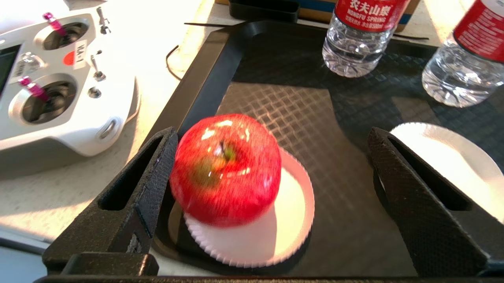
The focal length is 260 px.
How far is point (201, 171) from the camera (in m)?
0.153
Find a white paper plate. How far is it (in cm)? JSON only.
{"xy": [283, 219], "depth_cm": 20.1}
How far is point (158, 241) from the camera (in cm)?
19.1
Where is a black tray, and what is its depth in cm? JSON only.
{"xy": [315, 98], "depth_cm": 28.4}
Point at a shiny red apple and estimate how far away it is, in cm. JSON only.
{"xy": [225, 169], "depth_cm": 15.3}
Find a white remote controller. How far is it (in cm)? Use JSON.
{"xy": [58, 78], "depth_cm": 23.8}
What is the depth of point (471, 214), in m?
0.072
